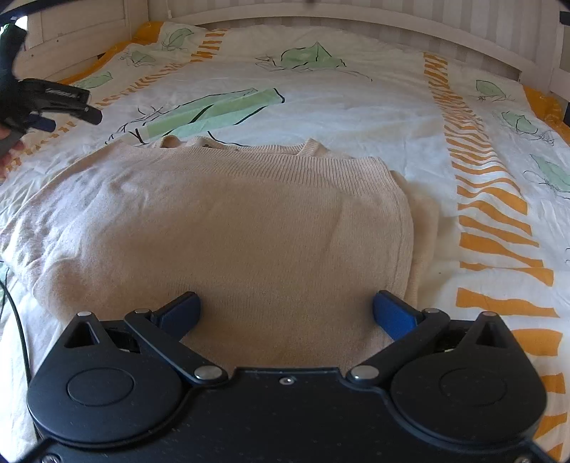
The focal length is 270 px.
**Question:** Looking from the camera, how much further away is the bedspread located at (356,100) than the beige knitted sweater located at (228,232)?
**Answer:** Close to 0.245 metres.

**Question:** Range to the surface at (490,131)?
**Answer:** Estimated at 0.376 metres.

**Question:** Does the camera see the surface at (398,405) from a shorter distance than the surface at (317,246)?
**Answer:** yes

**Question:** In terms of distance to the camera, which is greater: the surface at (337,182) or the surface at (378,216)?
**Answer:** That's the surface at (337,182).

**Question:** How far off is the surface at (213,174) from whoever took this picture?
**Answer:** The surface at (213,174) sits about 0.207 metres away.

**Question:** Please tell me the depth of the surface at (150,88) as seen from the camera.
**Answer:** Its depth is about 0.559 metres.

